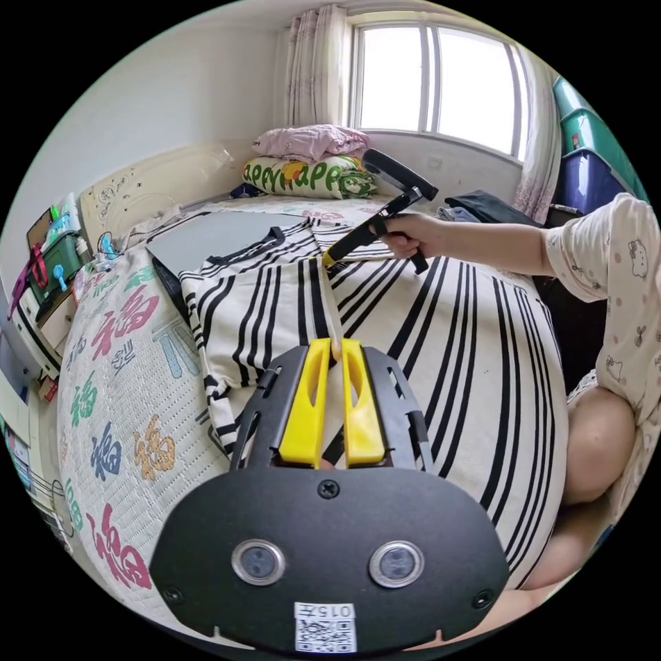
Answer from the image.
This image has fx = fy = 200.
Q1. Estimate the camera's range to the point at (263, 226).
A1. 27.2 inches

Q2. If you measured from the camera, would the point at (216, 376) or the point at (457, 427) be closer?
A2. the point at (457, 427)

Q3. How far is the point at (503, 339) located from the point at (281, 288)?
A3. 17.4 inches

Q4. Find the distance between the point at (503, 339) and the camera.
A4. 11.3 inches

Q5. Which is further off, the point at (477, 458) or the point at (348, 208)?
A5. the point at (348, 208)

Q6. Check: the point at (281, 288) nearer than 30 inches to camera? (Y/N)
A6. Y

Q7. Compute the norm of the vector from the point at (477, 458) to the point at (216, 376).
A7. 13.4 inches

